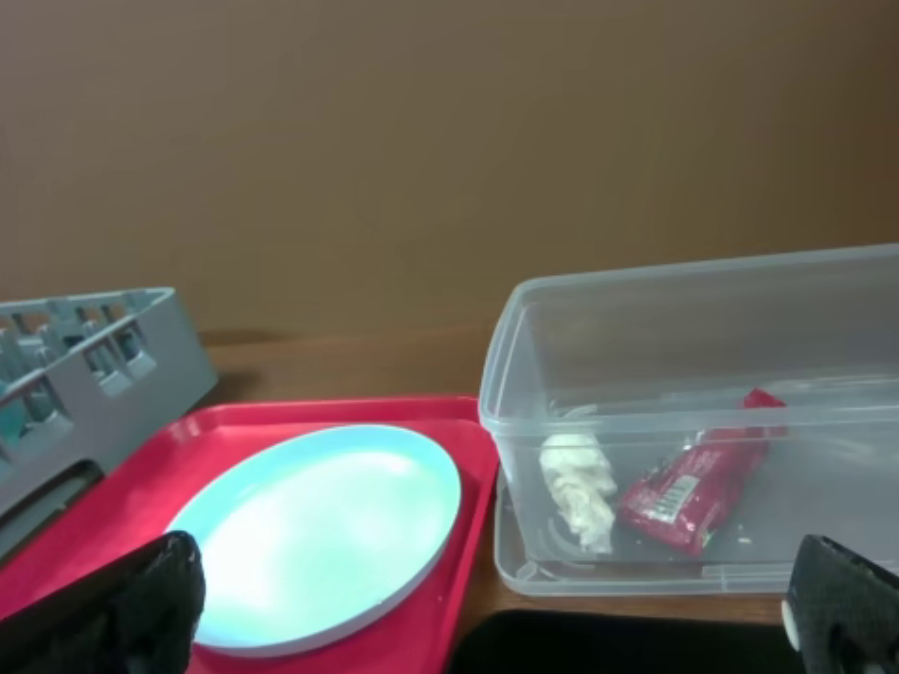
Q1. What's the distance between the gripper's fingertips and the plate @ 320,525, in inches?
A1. 12.6 inches

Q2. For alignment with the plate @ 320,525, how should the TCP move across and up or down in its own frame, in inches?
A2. 4.4 inches left, 7.7 inches down

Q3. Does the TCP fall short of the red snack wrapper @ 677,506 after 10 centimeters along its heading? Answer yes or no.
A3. yes

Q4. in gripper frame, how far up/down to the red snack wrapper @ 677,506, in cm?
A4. 12.1 centimeters down

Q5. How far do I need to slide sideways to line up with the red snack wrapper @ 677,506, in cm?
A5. 8.4 centimeters right

